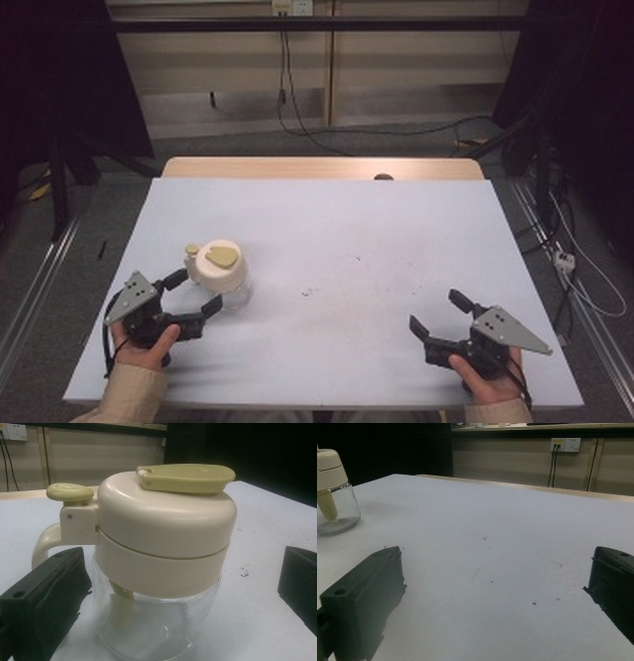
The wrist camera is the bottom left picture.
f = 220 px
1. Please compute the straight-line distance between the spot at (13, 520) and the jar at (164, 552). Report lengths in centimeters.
27.8 centimeters.
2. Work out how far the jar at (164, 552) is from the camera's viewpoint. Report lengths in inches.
3.9 inches.
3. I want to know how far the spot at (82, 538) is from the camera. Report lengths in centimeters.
11.2 centimeters.
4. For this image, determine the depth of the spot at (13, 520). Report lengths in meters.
0.290 meters.
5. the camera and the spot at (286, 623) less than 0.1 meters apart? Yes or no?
No.
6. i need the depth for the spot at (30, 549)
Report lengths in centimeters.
24.4 centimeters.
